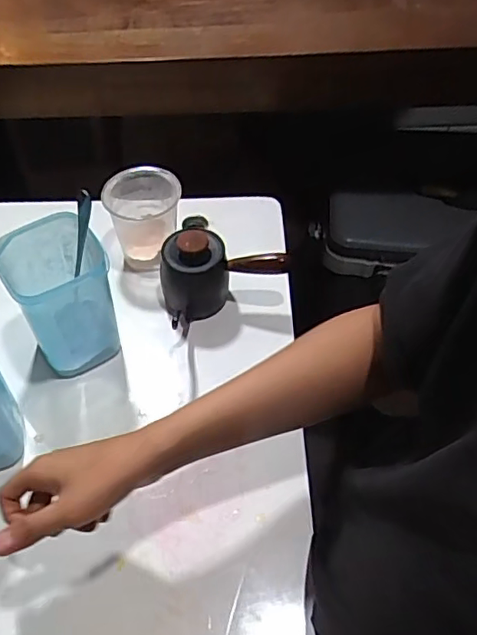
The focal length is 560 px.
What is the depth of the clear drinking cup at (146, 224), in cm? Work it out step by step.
Endpoints: (141, 165), (141, 270)
Physical size ≈ 13.1 cm
Apparent size = 270 - 165 = 105 px
Distance from the camera = focal length * physical size / apparent size = 560 * 13.1 / 105 = 69.9 cm
